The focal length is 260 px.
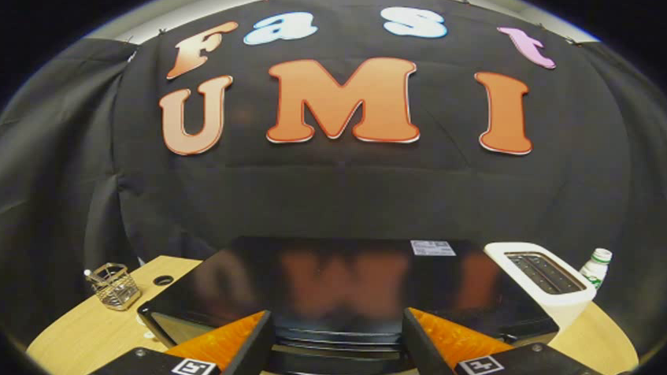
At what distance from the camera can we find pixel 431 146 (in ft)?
1.930

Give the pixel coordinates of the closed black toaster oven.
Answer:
(341, 281)

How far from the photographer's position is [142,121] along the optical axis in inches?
28.61

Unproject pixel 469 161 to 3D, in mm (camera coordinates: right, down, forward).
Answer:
(333, -85, 575)

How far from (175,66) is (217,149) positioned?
1.440 feet

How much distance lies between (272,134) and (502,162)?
0.597 metres

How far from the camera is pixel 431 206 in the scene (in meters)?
0.614

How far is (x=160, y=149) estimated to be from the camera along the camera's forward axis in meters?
0.745

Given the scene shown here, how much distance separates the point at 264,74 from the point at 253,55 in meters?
0.091

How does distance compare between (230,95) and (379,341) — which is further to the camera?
(230,95)

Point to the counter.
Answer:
[89, 337]

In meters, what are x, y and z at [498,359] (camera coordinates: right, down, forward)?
(0.063, 0.070, 0.060)

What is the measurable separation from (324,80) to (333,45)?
127 millimetres

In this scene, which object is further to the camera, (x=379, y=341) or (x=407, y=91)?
(x=407, y=91)

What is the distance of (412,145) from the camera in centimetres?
59.6

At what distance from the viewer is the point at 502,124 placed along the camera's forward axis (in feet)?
1.770

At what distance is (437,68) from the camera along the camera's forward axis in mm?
547

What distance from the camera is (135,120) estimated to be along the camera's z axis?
0.728m
